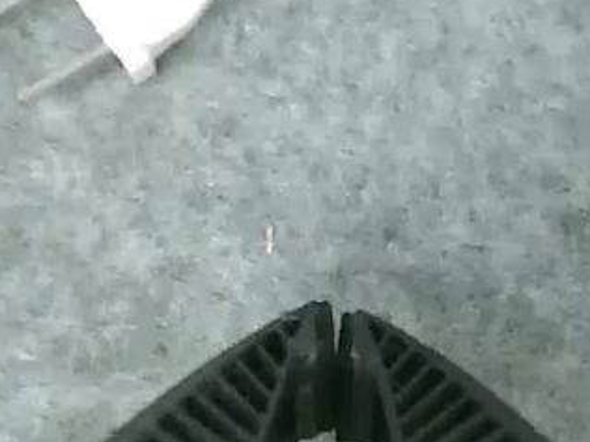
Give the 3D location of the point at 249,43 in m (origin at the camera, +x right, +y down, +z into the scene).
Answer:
(-0.007, -0.029, 0.140)

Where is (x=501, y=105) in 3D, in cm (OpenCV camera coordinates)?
(3.5, -2.0, 14.0)

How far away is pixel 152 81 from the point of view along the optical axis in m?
0.139

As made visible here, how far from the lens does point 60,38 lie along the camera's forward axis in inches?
5.48

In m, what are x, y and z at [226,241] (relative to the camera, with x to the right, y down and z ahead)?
(-0.011, 0.003, 0.138)

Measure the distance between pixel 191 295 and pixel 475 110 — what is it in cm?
5.6

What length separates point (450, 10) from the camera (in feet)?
0.461

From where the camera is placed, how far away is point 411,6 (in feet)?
0.461

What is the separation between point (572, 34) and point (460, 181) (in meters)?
0.033

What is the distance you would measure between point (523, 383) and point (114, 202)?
2.86 inches

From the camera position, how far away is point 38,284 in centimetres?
13.7

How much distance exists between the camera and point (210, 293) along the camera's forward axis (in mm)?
137

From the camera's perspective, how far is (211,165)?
0.139 metres

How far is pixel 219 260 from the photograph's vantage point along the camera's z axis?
138mm

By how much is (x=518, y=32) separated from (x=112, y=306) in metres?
0.081

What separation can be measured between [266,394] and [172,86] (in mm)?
55

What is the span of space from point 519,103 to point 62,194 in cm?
7.6

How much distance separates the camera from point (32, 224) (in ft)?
0.451
